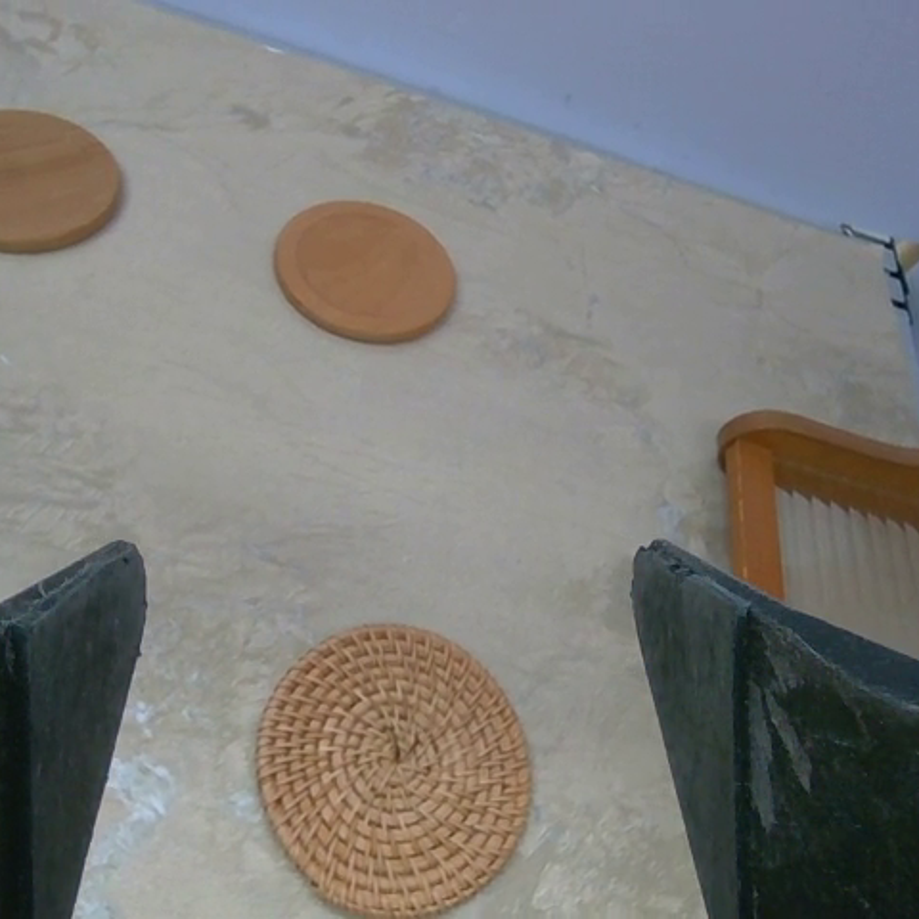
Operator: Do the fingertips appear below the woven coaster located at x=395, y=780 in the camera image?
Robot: no
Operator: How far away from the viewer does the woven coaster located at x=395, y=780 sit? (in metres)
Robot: 0.286 meters
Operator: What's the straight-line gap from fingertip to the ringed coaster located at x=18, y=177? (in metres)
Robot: 0.332 meters
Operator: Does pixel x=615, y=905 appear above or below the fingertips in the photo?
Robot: below
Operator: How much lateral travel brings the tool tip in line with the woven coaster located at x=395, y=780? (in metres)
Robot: right 0.001 meters
